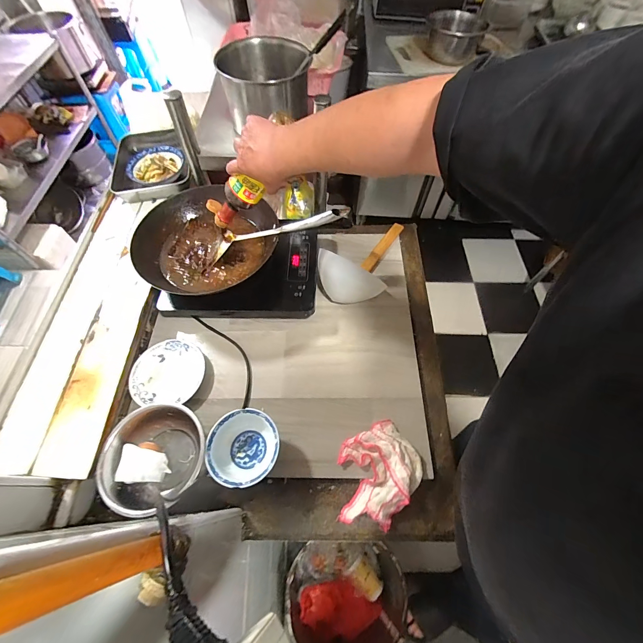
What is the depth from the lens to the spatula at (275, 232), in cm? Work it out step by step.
Edge pixels: (211, 258), (349, 208)
Real size parallel to the image plane ≈ 31.1 cm
Apparent size = √((349 - 211)² + (258 - 208)²) = 147 px
Focal length ≈ 310 px
Distance from the camera = focal length · real size / apparent size = 310 · 31.1 / 147 = 65.6 cm
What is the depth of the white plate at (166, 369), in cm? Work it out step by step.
Edge pixels: (130, 372), (205, 371)
Real size parallel to the image plane ≈ 16.2 cm
Apparent size = √((205 - 130)² + (372 - 371)²) = 75 px
Distance from the camera = focal length · real size / apparent size = 310 · 16.2 / 75 = 67.0 cm
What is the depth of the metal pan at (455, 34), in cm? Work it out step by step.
Edge pixels: (425, 35), (483, 35)
Real size parallel to the image plane ≈ 20.2 cm
Apparent size = 483 - 425 = 58 px
Distance from the camera = focal length · real size / apparent size = 310 · 20.2 / 58 = 108.0 cm
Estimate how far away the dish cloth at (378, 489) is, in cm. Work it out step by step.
Edge pixels: (385, 419), (385, 532)
Real size parallel to the image plane ≈ 20.3 cm
Apparent size = 532 - 419 = 113 px
Distance from the camera = focal length · real size / apparent size = 310 · 20.3 / 113 = 55.7 cm
